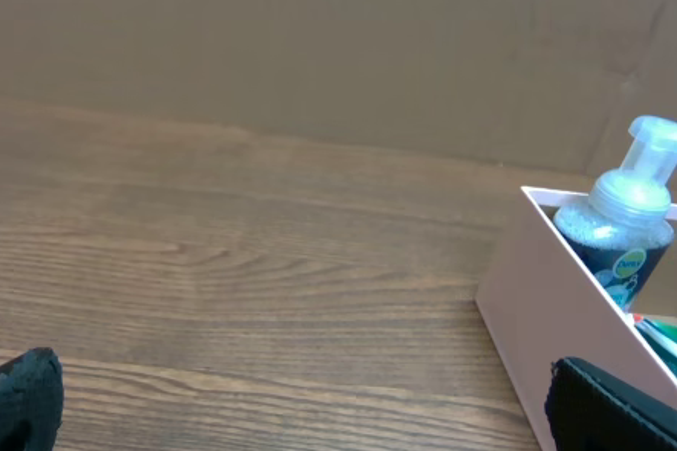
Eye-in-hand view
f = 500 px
The left/right gap between the gripper fingers and the bottle measures 18.6 cm right.
The along-axis distance from the fingertips to the bottle works out to 18.8 cm.
